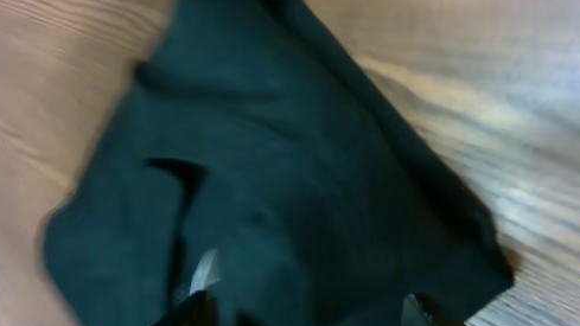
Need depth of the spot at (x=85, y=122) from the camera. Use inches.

~13 in

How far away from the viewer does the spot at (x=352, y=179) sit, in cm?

~17 cm

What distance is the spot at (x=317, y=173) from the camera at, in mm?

~176 mm

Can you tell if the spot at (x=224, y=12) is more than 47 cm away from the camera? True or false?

false

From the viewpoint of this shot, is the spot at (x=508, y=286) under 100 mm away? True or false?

false

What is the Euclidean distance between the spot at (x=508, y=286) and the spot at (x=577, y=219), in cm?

~3 cm

